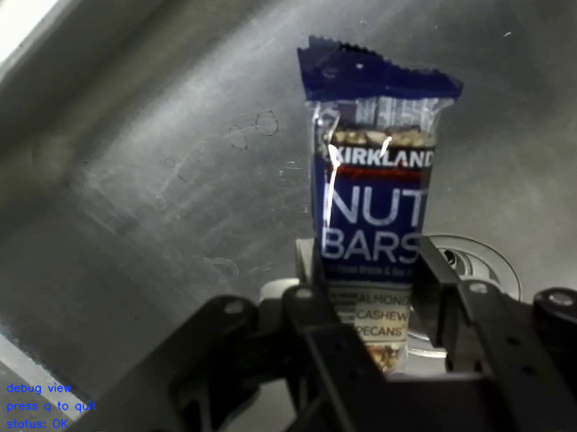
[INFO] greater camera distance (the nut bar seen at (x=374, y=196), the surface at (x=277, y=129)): the surface at (x=277, y=129)
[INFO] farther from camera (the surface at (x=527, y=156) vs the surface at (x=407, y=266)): the surface at (x=527, y=156)
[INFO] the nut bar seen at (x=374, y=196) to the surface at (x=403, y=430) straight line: 3.0 inches
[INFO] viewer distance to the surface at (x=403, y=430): 2.9 inches
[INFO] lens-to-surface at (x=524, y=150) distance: 11.9 inches
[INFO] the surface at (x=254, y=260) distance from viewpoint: 14.8 inches
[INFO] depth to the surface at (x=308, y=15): 11.0 inches
